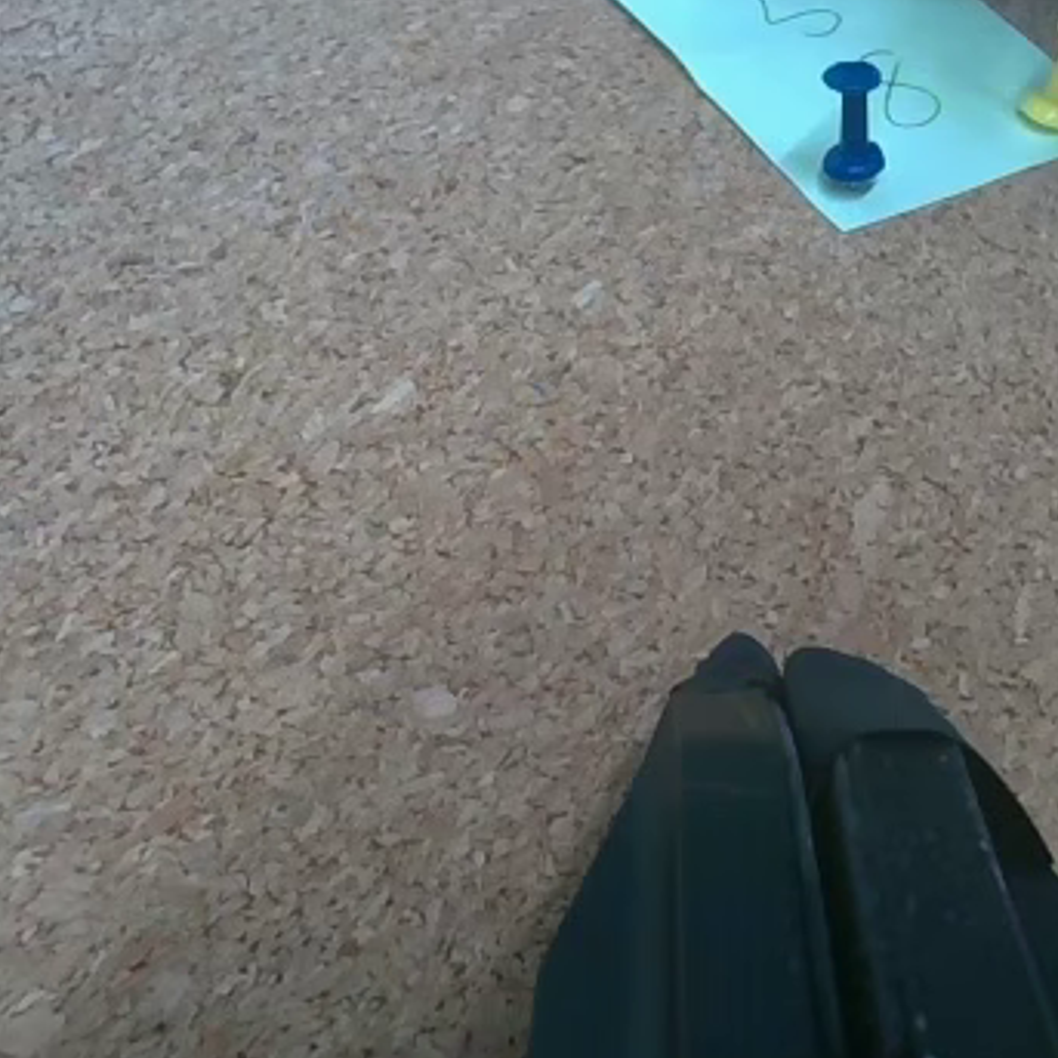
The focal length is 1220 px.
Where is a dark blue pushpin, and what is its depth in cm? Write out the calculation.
Position in the image: (855, 161)
Edge pixels: (852, 63), (852, 189)
Span in pixels = 189 - 63 = 126 px
Physical span: about 1.4 cm
Distance = focal length * physical span / span in pixels = 1220 * 1.4 / 126 = 13.6 cm
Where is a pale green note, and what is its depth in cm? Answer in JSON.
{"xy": [754, 7], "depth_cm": 17.1}
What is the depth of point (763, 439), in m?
0.12
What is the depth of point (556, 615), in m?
0.11
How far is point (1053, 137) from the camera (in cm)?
16.0
